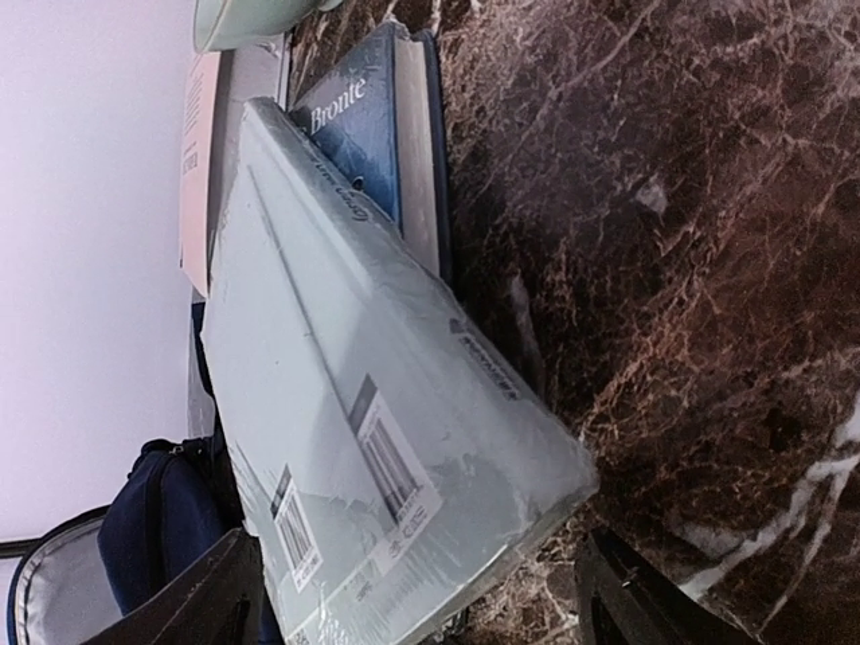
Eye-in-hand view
[request] Does the claw lie to the right of the plastic-wrapped pale grey book @ (350,444) here? Yes or no?
[reply] yes
[request] Does forward motion of 4 centimeters put the gripper's fingertips on the far side of the point level with the plastic-wrapped pale grey book @ (350,444)? Yes or no?
[reply] yes
[request] Which way, up or down in the image, would the blue book marked Bronte @ (370,128) have to slide to end up at the plastic-wrapped pale grey book @ (350,444)?
[reply] down
[request] Does the blue book marked Bronte @ (370,128) appear to the right of the jaws? Yes or no?
[reply] no
